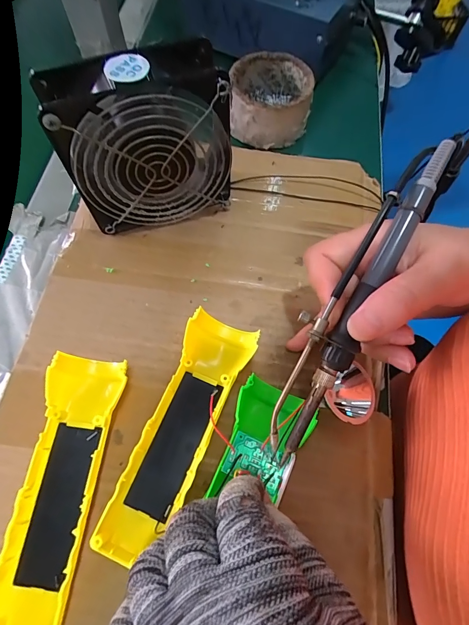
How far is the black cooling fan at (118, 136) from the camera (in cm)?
26.8
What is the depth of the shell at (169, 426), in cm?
23.5
